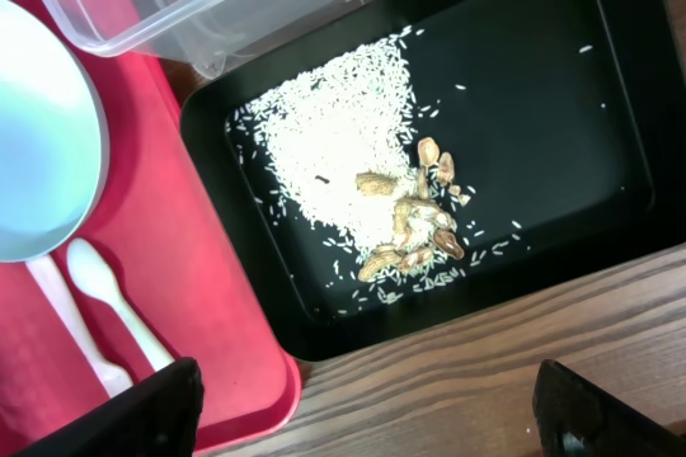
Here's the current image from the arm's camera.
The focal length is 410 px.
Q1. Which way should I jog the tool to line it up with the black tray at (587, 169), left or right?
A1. right

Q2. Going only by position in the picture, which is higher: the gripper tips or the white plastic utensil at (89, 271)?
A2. the white plastic utensil at (89, 271)

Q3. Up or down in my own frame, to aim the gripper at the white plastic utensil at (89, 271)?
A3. down

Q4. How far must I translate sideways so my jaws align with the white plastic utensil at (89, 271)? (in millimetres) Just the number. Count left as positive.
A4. 212

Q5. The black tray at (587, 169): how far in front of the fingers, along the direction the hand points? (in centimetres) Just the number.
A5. 18.0

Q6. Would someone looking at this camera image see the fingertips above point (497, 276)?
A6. no

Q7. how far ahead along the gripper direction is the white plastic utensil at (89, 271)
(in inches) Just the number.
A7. 7.7

